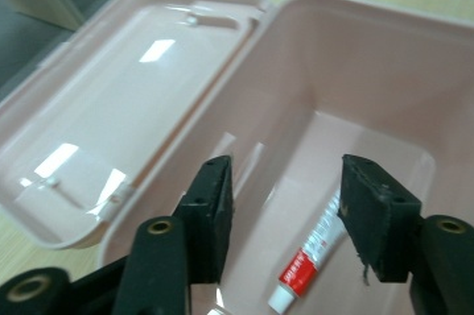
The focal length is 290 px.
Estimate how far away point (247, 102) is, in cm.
20.4
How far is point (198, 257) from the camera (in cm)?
7.3
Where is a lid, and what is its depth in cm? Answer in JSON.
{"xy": [281, 298], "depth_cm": 21.4}
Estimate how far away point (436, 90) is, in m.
0.212
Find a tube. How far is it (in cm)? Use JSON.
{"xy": [325, 236], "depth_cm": 23.0}
